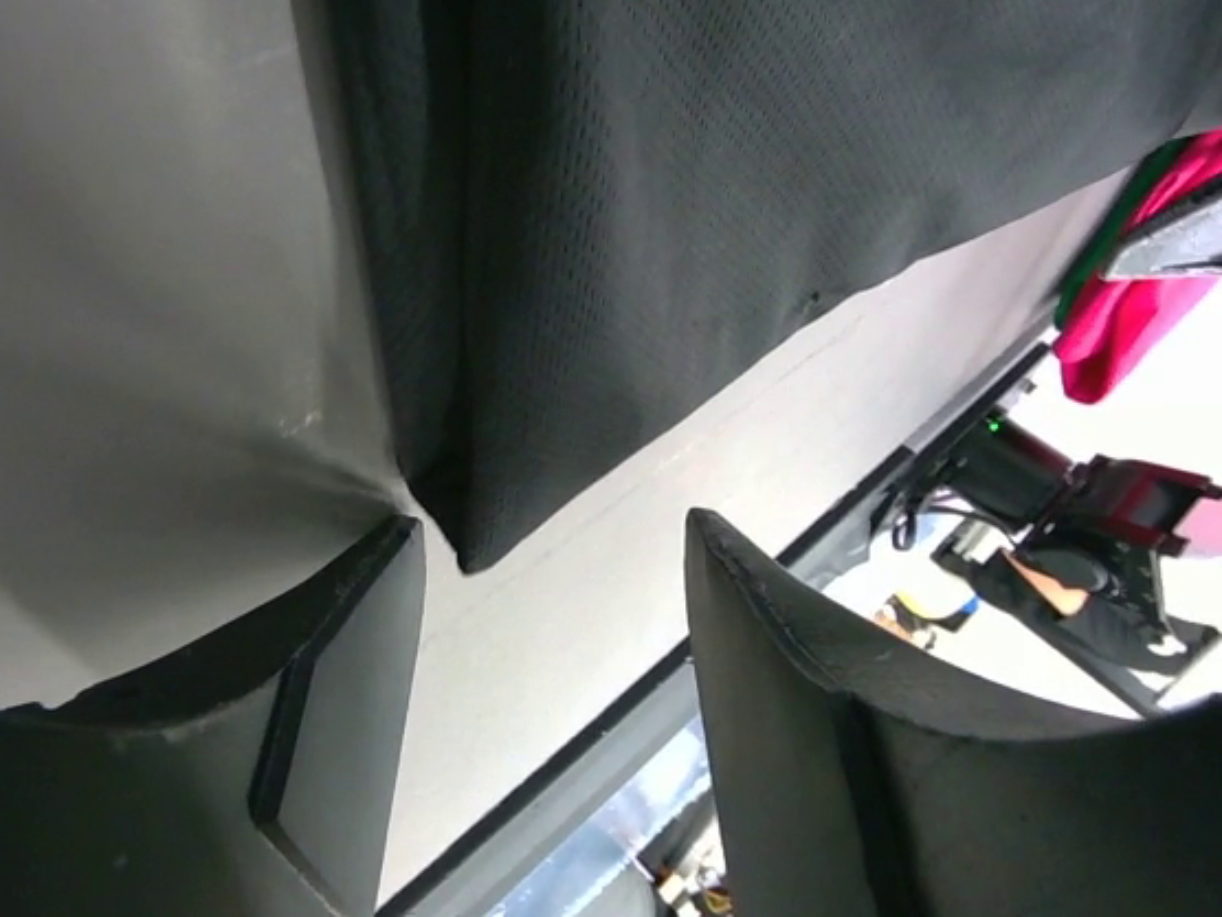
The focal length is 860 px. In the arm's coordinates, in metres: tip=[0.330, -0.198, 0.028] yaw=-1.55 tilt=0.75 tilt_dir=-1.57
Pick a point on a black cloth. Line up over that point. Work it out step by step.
Black cloth: pixel (642, 146)
Spot straight below the gripper: (481, 470)
Gap right in the image: about 0.018 m
Gap up in the image: about 0.067 m
Image right, in the arm's axes = (cos(yaw), sin(yaw)) = (cos(-1.55), sin(-1.55)) = (0.021, -1.000)
Image up, in the arm's axes = (-sin(yaw), cos(yaw)) = (1.000, 0.021)
Move = gap right * image right + gap up * image up = 0.018 * (0.021, -1.000) + 0.067 * (1.000, 0.021) = (0.067, -0.017) m
Goal = tip + move = (0.330, -0.198) + (0.067, -0.017) = (0.397, -0.215) m
Length of the move = sqrt(0.067^2 + (-0.017)^2) = 0.069 m
Already lined up (within 0.02 m)? 0.069 >= 0.02, so no
